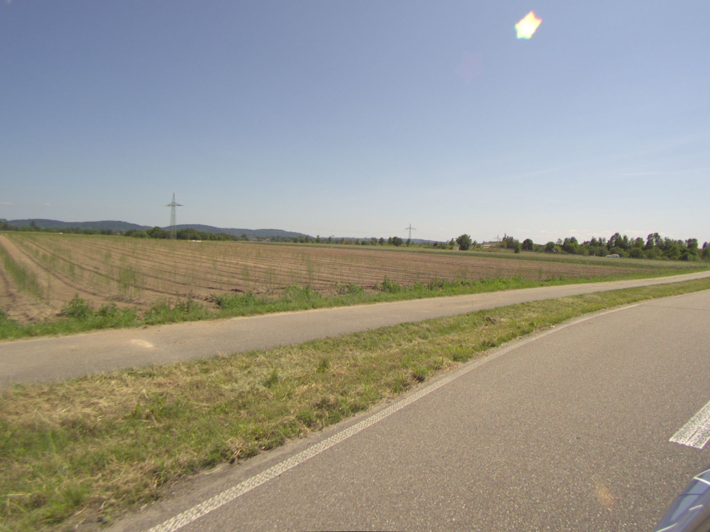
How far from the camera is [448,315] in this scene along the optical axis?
1090cm

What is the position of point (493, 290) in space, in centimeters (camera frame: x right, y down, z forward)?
(611, 102, 1946)

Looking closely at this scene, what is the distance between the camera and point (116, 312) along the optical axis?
31.0ft

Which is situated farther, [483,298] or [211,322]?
[483,298]

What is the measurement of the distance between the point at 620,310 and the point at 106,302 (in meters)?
14.6

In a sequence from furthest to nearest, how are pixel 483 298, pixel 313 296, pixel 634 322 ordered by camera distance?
1. pixel 483 298
2. pixel 313 296
3. pixel 634 322

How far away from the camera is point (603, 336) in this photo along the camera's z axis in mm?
8833

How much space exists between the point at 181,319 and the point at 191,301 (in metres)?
2.00

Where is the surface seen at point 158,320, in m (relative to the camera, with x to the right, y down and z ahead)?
(-3.96, 1.07, 8.90)

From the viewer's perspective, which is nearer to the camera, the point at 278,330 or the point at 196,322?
the point at 278,330

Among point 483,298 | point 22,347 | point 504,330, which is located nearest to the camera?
point 22,347

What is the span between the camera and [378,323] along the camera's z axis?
9.63m

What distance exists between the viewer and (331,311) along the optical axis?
11.4m

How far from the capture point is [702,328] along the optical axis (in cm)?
986

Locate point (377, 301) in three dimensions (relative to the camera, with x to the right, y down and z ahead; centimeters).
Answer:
(71, 108, 1391)

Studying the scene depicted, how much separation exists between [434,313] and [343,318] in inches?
105

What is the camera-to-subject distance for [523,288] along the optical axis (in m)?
21.2

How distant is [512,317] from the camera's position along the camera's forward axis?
38.6 ft

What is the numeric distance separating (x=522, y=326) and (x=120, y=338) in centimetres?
779

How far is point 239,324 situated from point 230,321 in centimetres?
50

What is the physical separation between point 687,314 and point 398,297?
8.39 meters

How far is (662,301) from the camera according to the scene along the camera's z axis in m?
16.5

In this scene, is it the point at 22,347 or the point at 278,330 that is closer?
the point at 22,347
